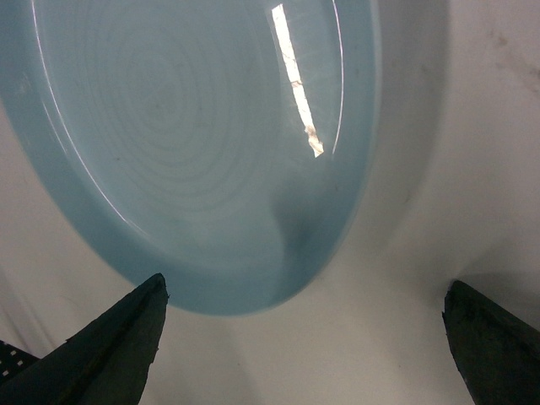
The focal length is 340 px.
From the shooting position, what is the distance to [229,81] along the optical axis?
11.0 cm

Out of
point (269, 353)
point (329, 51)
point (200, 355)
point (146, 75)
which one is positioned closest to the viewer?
point (329, 51)

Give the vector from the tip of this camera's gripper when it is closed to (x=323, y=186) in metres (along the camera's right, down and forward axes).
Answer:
(0.006, -0.031, 0.008)

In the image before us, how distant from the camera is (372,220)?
10.8 cm

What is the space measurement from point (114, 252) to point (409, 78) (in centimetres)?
16.1

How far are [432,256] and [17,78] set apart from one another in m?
0.21

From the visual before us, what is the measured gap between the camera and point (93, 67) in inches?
5.71

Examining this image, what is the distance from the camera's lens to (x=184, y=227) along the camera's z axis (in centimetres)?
15.3

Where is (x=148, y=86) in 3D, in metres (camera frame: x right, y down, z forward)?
(-0.049, -0.048, 0.130)

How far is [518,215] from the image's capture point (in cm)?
8.8

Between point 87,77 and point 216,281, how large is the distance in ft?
0.35

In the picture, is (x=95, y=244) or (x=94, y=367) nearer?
(x=94, y=367)

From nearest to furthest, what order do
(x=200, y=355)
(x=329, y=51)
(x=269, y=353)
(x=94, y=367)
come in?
1. (x=94, y=367)
2. (x=329, y=51)
3. (x=269, y=353)
4. (x=200, y=355)

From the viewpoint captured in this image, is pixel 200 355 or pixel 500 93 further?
pixel 200 355

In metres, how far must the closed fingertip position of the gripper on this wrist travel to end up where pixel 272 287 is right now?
0.04

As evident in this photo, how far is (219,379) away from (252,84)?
16.7 centimetres

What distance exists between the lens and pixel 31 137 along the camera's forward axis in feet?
0.60

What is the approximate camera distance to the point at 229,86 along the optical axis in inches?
4.36

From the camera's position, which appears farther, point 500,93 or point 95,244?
point 95,244

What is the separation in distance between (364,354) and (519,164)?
0.09m

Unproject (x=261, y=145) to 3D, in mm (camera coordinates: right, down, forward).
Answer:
(-5, -22, 113)

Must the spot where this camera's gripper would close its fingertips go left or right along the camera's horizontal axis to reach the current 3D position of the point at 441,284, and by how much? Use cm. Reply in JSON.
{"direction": "right", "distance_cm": 4.2}

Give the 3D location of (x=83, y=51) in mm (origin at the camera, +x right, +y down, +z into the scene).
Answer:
(-83, -69, 144)

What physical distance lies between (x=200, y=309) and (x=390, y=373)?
0.286 ft

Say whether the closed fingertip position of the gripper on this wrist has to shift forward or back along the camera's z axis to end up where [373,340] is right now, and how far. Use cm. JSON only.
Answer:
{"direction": "forward", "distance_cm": 2.5}

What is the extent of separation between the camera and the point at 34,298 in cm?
32.1

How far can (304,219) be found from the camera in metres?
0.12
